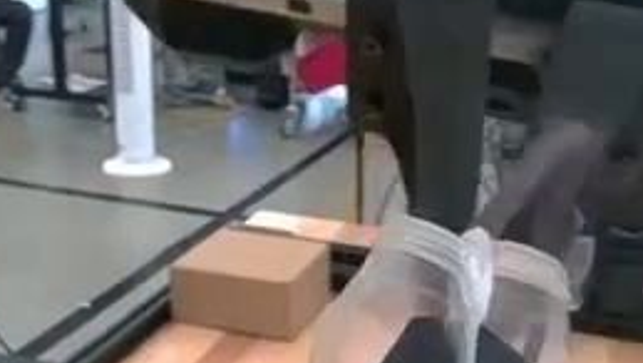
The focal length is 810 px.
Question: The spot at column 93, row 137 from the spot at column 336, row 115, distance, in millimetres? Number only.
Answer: 1350

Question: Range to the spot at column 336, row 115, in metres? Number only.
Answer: 4.704

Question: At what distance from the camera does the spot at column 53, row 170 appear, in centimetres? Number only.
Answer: 375.7

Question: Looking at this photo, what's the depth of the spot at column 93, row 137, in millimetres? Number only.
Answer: 4316

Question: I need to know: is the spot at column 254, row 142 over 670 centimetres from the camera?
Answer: no

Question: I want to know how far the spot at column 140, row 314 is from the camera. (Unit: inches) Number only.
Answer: 26.0

